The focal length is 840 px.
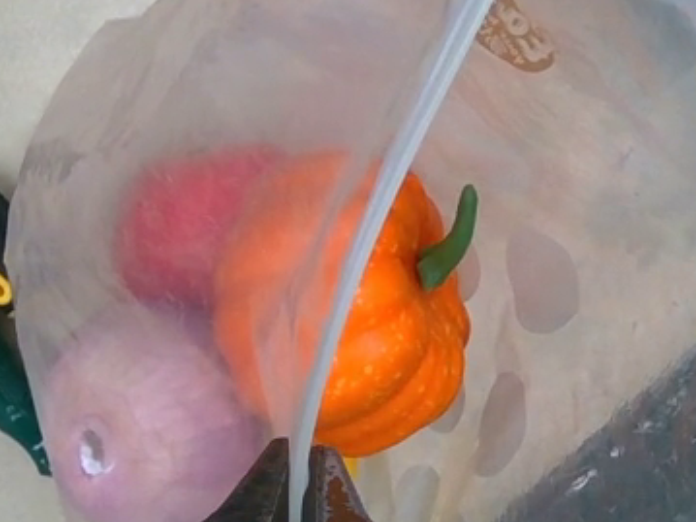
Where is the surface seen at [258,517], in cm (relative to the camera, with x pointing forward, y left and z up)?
(10.1, 1.1, -3.1)

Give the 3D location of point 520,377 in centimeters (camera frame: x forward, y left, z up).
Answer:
(23.5, -4.9, -3.3)

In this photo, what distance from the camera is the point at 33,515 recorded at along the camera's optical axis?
328 mm

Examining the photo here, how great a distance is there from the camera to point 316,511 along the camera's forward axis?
4.08 inches

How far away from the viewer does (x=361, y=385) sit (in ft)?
0.65

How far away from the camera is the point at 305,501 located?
0.11m

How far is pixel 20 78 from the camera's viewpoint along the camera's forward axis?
0.31 meters

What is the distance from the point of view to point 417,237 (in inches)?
8.63

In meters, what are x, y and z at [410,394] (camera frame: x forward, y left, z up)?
(0.211, -0.016, -0.034)

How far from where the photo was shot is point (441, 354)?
0.22 metres

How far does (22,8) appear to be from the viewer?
30.8 centimetres

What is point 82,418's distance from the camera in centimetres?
22.3
